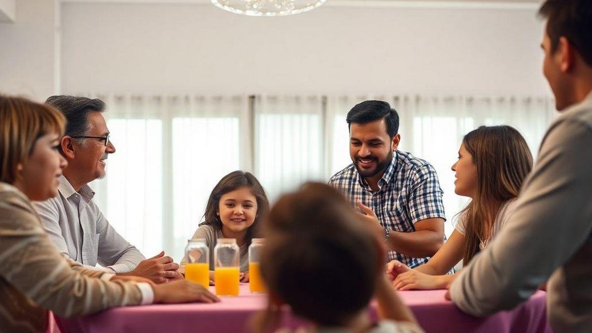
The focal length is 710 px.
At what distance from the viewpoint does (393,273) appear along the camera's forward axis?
2179 mm

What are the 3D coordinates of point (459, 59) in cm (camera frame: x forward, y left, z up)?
(634, -146, 96)

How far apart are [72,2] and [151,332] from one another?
4974 millimetres

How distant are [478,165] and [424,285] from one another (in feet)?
2.33

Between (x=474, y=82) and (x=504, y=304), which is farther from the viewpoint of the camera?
(x=474, y=82)

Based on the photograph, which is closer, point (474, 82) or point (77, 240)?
point (77, 240)

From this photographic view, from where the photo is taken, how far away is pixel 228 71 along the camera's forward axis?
241 inches

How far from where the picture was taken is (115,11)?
6.03 metres

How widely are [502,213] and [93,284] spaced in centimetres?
143

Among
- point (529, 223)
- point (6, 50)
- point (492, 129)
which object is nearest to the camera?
point (529, 223)

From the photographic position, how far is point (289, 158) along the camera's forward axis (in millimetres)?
6189

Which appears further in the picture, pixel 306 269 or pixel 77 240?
pixel 77 240

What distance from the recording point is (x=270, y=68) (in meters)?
6.16

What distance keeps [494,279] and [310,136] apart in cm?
482

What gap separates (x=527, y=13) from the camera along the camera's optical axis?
6463mm

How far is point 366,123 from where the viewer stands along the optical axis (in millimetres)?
3501

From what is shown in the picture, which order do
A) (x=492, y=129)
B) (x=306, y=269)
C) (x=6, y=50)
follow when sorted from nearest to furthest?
(x=306, y=269) → (x=492, y=129) → (x=6, y=50)

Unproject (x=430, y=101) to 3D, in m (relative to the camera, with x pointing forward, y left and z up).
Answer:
(6.26, -1.18, 0.57)

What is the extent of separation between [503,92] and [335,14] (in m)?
1.66

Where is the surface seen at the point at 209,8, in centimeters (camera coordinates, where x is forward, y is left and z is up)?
(613, 75, 137)

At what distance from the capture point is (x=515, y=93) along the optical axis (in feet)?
21.0

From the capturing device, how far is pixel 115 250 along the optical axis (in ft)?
10.3

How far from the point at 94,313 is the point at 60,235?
103 centimetres
